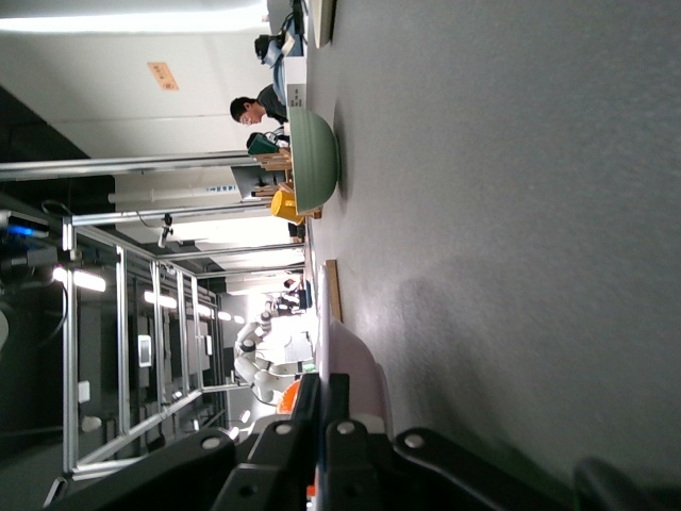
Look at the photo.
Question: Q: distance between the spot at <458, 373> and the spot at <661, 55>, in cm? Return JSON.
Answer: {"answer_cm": 13}

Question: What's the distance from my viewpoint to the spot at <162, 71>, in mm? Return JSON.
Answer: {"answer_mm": 3597}

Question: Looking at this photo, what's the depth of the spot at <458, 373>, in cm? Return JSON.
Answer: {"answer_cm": 16}

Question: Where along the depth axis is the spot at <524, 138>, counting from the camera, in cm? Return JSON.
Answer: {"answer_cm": 11}

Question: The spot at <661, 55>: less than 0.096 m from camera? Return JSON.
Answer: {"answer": true}

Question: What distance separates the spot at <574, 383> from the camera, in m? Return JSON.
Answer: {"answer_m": 0.09}

